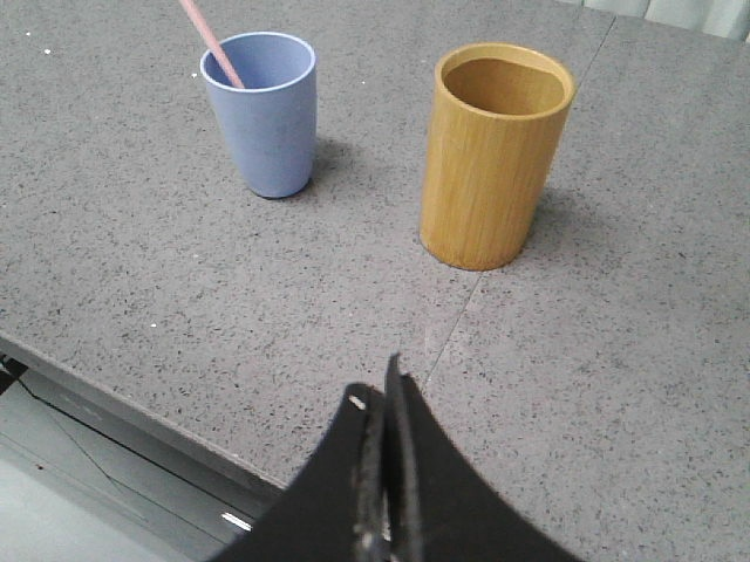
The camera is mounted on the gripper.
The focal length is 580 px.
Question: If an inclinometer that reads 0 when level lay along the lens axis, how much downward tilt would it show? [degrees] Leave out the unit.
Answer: 50

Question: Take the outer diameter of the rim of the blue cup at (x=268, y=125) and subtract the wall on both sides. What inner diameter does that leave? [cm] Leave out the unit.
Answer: 7.4

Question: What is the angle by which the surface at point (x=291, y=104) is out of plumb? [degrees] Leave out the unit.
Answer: 4

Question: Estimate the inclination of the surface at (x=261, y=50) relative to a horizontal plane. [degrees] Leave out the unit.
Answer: 80

